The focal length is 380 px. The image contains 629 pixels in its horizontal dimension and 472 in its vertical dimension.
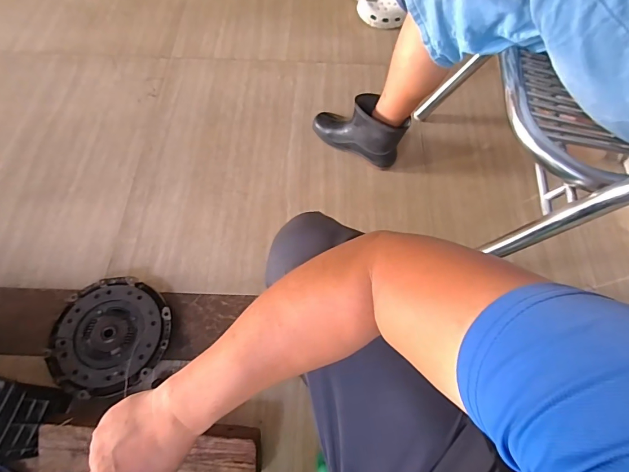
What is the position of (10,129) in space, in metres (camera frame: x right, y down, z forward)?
(-0.899, -0.317, 1.128)

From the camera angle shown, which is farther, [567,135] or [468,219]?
[468,219]

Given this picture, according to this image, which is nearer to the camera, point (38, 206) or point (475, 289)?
point (475, 289)

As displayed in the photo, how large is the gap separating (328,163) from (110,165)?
601 millimetres

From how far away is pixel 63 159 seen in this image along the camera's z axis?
105.9 cm

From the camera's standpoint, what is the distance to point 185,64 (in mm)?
1249

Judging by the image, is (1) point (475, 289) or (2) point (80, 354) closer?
(1) point (475, 289)

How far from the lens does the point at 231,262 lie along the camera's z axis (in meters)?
0.928

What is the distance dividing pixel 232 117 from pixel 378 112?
0.452 metres

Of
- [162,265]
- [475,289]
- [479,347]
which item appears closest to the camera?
[479,347]

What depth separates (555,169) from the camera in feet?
2.001

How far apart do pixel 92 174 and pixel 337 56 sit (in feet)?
2.734

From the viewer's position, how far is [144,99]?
3.846 ft

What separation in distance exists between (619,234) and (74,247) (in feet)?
4.634

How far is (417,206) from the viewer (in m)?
1.003

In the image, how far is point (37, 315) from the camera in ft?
2.829

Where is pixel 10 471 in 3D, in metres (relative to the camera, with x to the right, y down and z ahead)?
(-0.570, 0.441, 0.716)

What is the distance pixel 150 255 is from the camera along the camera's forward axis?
93.3 cm

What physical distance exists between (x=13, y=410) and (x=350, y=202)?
0.796 m

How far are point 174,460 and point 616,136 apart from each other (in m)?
0.775

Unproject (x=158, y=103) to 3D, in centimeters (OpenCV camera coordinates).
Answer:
(-47.8, -40.6, 116.5)

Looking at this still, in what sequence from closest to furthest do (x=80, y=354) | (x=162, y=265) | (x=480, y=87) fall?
(x=80, y=354) → (x=162, y=265) → (x=480, y=87)

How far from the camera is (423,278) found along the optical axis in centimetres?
27.3
